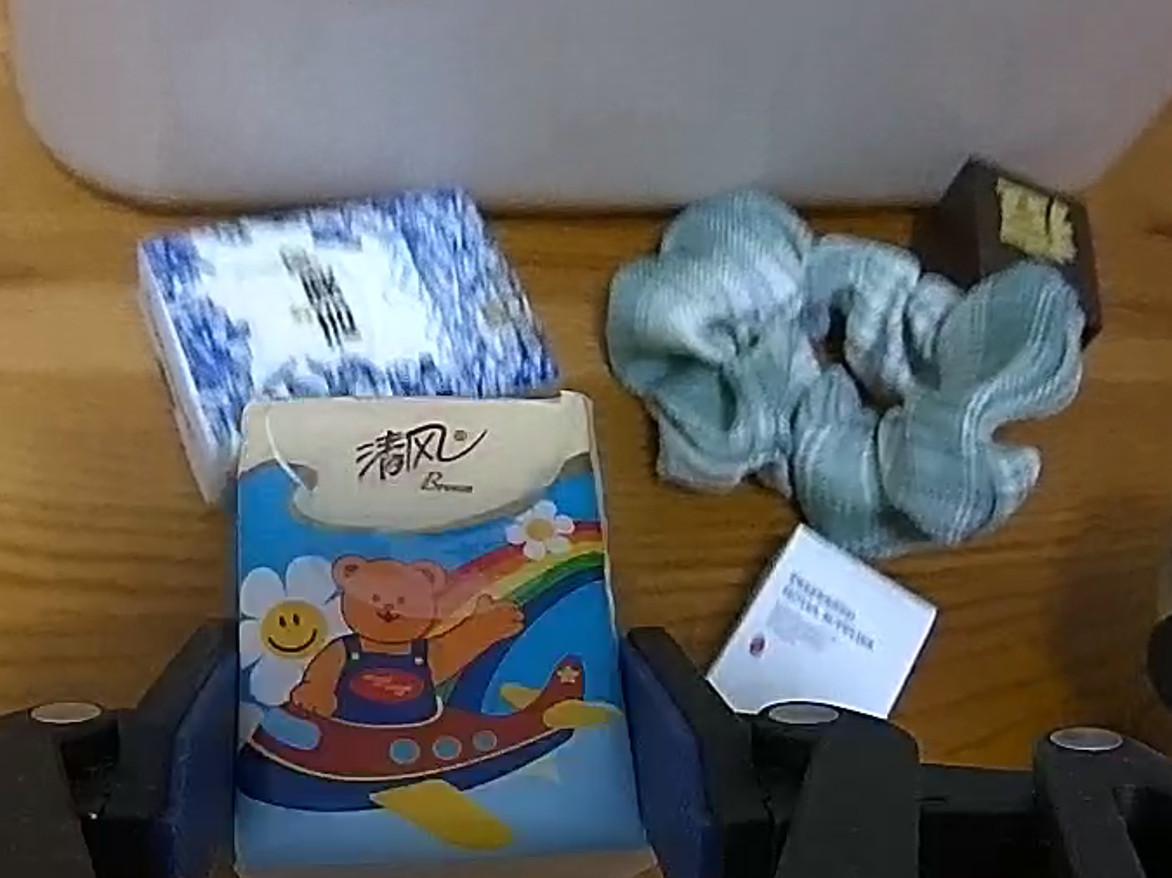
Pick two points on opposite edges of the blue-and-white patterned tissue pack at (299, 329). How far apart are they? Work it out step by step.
Real span ≈ 6.5 cm
Edges: (161, 373), (507, 264)
Span in pixels = √((507 − 161)² + (373 − 264)²) = 363 px
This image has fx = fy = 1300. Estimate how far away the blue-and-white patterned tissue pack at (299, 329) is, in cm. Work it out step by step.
Distance from the camera = focal length × real span ÷ span in pixels = 1300 × 6.5 ÷ 363 = 23.3 cm
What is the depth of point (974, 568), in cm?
24.2
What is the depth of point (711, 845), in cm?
10.0
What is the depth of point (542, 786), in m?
0.132
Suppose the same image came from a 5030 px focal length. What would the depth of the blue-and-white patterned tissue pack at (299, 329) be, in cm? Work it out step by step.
Distance from the camera = focal length × real span ÷ span in pixels = 5030 × 6.5 ÷ 363 = 90.1 cm
